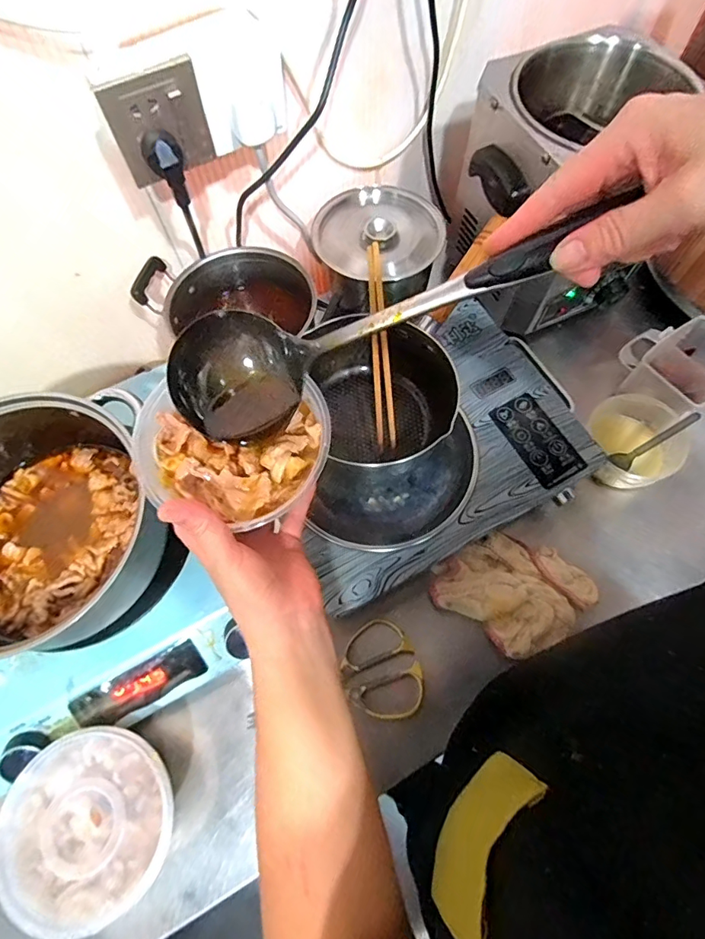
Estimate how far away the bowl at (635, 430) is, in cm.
58.2
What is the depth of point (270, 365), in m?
0.266
